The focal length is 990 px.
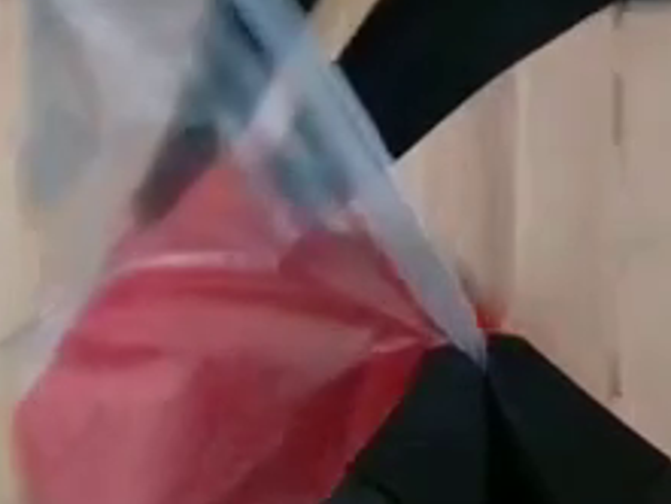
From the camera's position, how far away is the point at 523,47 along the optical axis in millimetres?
128

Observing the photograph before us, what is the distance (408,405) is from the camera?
0.290 ft

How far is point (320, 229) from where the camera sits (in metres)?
0.125

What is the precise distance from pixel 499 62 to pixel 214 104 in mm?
38

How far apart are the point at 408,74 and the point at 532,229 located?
0.308 metres

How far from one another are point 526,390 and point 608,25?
0.421 metres

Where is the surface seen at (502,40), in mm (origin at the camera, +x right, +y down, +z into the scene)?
(22, -28, 128)

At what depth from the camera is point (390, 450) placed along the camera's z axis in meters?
0.078

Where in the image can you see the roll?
[204, 402]

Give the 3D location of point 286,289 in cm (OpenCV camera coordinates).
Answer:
(-0.6, 0.5, 12.5)

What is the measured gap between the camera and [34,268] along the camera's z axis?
1.581ft

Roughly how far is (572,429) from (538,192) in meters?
0.364

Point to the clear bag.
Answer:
(426, 292)

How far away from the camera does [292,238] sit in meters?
0.125

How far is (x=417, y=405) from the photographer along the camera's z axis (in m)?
0.088

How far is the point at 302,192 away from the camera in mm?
124
